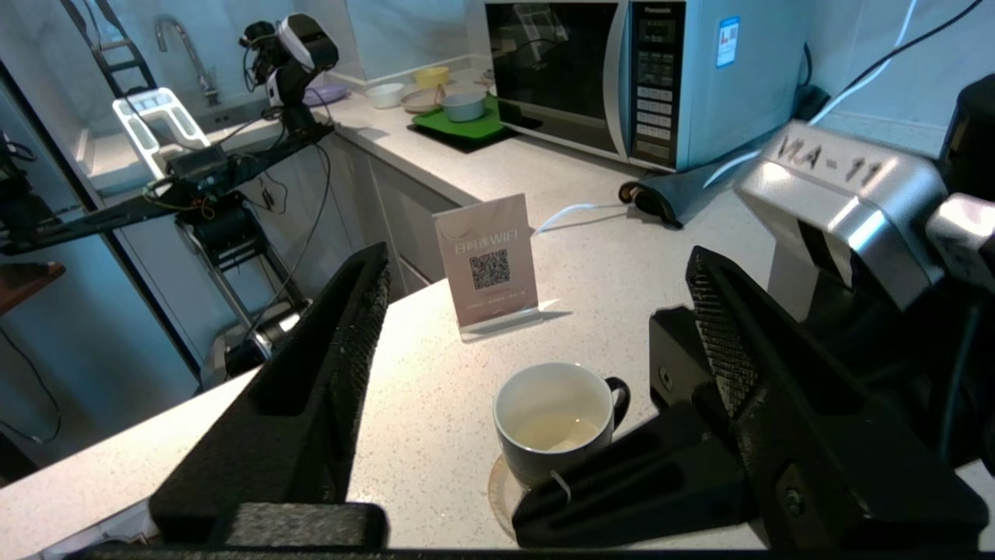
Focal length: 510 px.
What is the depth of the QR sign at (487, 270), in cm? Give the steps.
Real size ≈ 4.3 cm
Edges: (471, 274), (508, 265)
Size in pixels = √((508 - 471)² + (274 - 265)²) = 38 px
Depth = focal length · real size / size in pixels = 510 · 4.3 / 38 = 57.7 cm
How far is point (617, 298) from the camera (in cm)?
62.1
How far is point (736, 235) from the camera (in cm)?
69.1
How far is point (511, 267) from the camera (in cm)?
58.0
